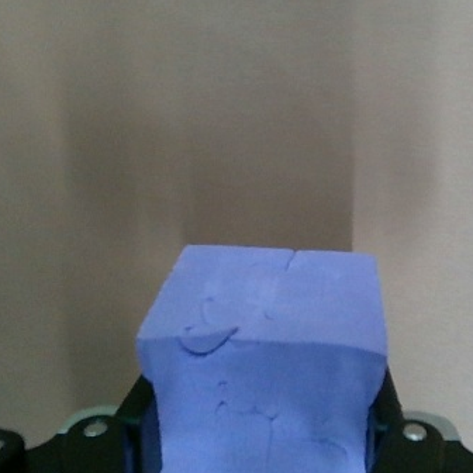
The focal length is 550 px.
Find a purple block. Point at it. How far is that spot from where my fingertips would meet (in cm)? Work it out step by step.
Where the fingertips would meet: at (270, 401), depth ≈ 16.4 cm
Purple block: at (263, 342), depth ≈ 12.3 cm
Ahead = object depth − fingertip depth = 12.3 − 16.4 = -4.1 cm
Right of the fingertips ≈ 0.1 cm
Down from the fingertips ≈ -2.9 cm
Straight-line distance = √(ahead² + right² + down²) = √((-4.1)² + 0.1² + (-2.9)²) = 5.0 cm
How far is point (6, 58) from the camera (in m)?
0.241
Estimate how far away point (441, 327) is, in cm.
21.5
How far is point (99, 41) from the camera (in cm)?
23.0
